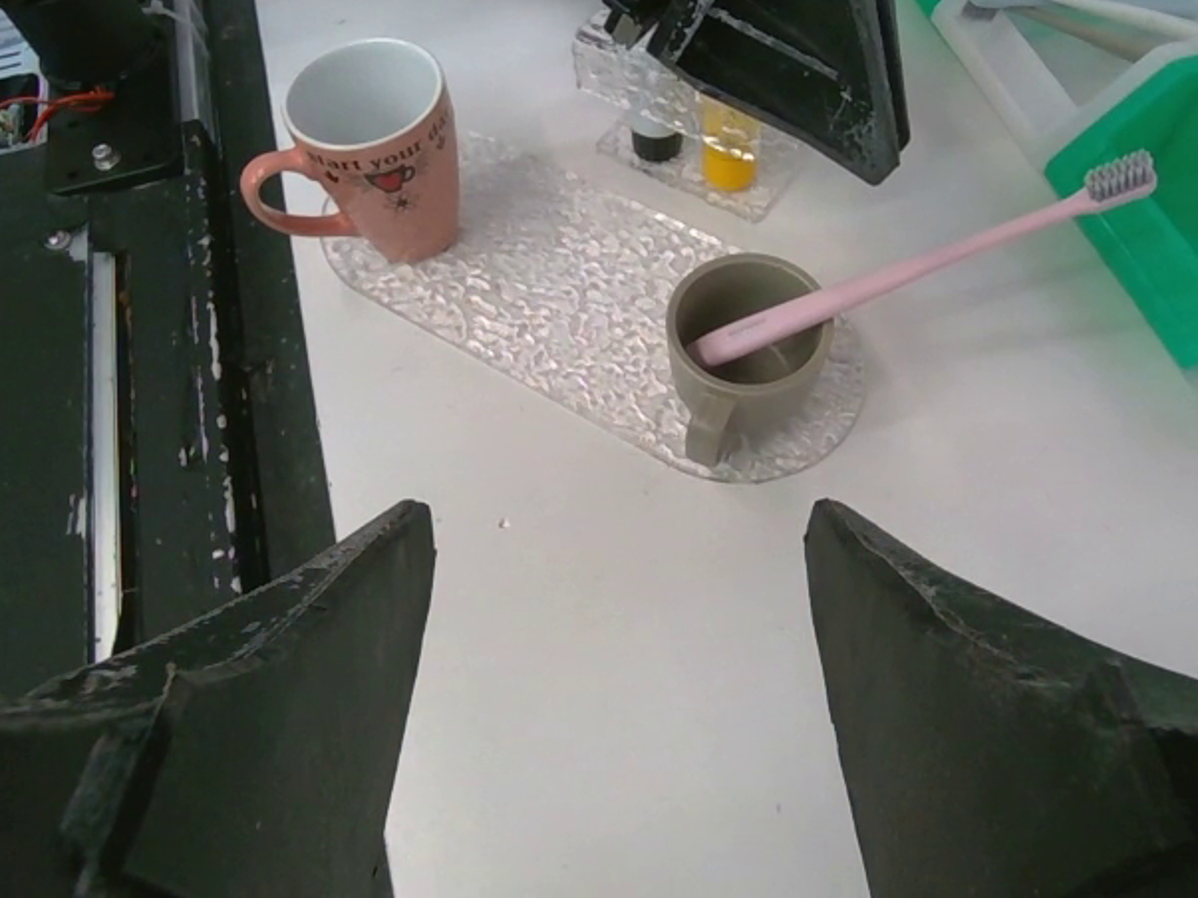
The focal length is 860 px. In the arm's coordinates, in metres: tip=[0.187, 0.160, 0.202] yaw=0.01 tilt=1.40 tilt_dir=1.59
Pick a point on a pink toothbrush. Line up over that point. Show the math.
Pink toothbrush: at (1121, 181)
Going straight down, the gripper lands at: (654, 720)
Gap right in the picture: about 0.153 m
Gap up in the picture: about 0.137 m
Picture right, in the arm's axes = (cos(yaw), sin(yaw)) = (cos(0.01), sin(0.01)) = (1.000, 0.010)
Picture up, in the arm's axes = (-sin(yaw), cos(yaw)) = (-0.010, 1.000)
Move = gap right * picture right + gap up * picture up = 0.153 * (1.000, 0.010) + 0.137 * (-0.010, 1.000) = (0.152, 0.139) m
Target = tip + move = (0.187, 0.160) + (0.152, 0.139) = (0.339, 0.299) m
Distance to move = sqrt(0.152^2 + 0.139^2) = 0.206 m
Lined up already (within 0.02 m)? 0.206 >= 0.02, so no
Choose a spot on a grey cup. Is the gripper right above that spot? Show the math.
Grey cup: at (742, 396)
Going straight down, the gripper lands at: (654, 720)
Gap right in the picture: about 0.036 m
Gap up in the picture: about 0.109 m
Picture right, in the arm's axes = (cos(yaw), sin(yaw)) = (cos(0.01), sin(0.01)) = (1.000, 0.010)
Picture up, in the arm's axes = (-sin(yaw), cos(yaw)) = (-0.010, 1.000)
Move = gap right * picture right + gap up * picture up = 0.036 * (1.000, 0.010) + 0.109 * (-0.010, 1.000) = (0.035, 0.109) m
Target = tip + move = (0.187, 0.160) + (0.035, 0.109) = (0.222, 0.269) m
Distance to move = sqrt(0.035^2 + 0.109^2) = 0.114 m
Lined up (within 0.02 m)? 0.114 >= 0.02, so no
